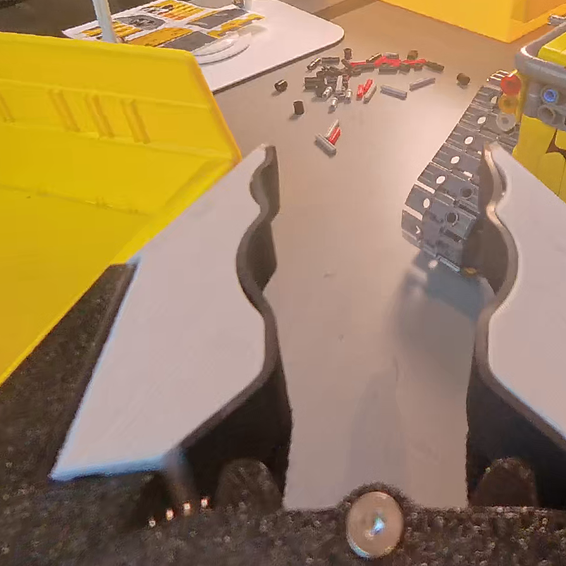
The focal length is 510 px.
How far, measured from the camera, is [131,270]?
0.10m

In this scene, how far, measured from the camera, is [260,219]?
10.5 cm

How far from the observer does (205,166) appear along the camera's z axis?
0.871 feet

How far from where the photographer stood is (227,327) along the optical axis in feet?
0.28

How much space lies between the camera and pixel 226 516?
0.197 ft

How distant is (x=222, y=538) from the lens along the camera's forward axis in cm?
5.8

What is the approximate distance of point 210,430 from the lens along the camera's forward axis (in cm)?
7.2

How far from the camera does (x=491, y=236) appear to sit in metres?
0.10

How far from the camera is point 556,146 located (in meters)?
0.17
